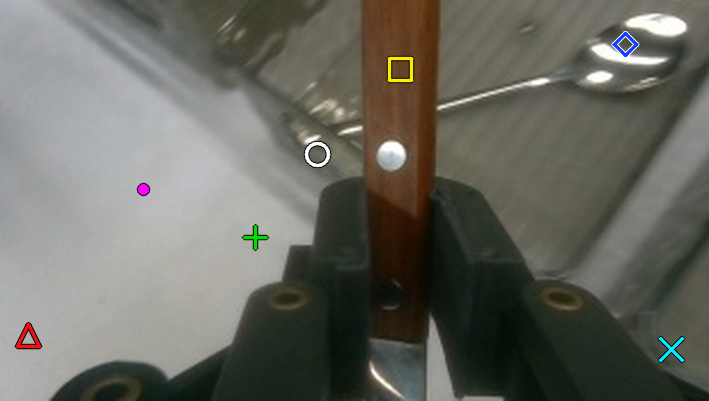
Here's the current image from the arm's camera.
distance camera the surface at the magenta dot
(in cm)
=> roughly 26.1 cm
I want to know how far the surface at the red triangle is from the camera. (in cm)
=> roughly 24.3 cm
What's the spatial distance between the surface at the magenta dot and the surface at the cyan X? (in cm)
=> roughly 25.4 cm
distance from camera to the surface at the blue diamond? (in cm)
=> roughly 24.5 cm
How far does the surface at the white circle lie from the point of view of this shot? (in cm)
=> roughly 25.3 cm
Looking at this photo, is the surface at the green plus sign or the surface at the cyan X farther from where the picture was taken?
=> the surface at the green plus sign
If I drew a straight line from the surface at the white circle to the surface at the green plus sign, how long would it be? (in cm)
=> roughly 5.1 cm
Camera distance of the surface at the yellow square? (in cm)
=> roughly 8.1 cm
